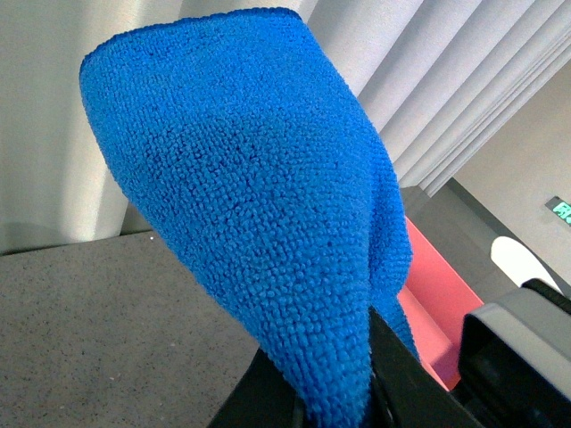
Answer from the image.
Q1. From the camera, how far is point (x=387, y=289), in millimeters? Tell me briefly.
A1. Measured from the camera, point (x=387, y=289) is 115 mm away.

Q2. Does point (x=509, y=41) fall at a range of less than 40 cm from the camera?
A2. No.

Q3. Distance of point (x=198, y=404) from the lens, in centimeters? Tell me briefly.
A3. The z-distance from the camera to point (x=198, y=404) is 40.8 cm.

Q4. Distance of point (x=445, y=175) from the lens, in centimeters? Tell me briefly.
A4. Looking through the camera, point (x=445, y=175) is about 107.5 cm away.

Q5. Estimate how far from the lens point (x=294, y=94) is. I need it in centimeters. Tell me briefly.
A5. Point (x=294, y=94) appears at a camera distance of 10.6 cm.

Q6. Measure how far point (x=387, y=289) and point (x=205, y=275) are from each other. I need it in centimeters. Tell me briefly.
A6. The real-world distance between point (x=387, y=289) and point (x=205, y=275) is approximately 6.4 cm.

